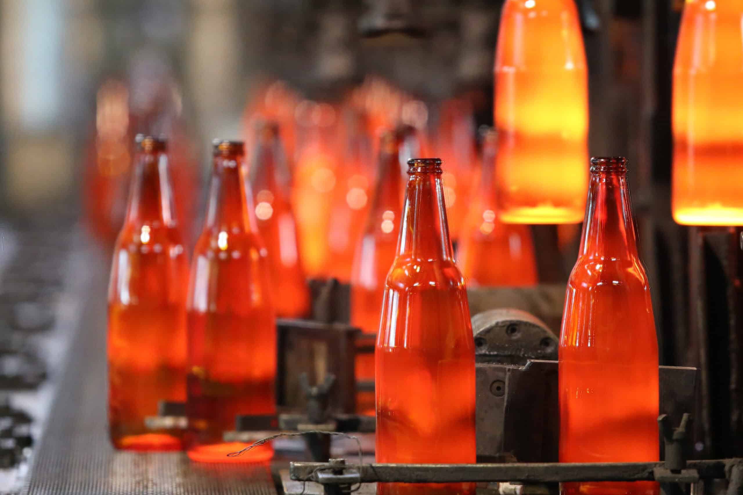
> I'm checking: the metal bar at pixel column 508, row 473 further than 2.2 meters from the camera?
No
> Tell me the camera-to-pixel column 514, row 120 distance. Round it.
1.3 meters
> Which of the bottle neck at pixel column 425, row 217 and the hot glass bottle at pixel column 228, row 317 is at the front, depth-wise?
The bottle neck
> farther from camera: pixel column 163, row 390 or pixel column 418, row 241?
Pixel column 163, row 390
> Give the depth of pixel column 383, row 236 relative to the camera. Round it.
1.5 meters
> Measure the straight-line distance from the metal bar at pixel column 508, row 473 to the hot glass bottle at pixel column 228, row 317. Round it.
0.4 meters
